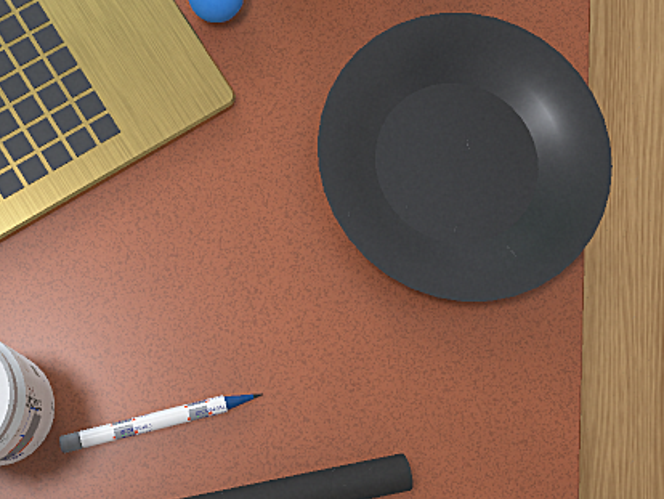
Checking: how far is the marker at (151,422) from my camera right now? 22.6 in
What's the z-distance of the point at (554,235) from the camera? 25.6 in
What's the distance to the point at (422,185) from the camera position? 25.6 in
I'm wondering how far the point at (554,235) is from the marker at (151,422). 12.1 in
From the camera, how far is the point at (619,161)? 58.8 in
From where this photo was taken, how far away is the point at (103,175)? 23.7 in
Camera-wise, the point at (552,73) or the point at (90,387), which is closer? the point at (90,387)
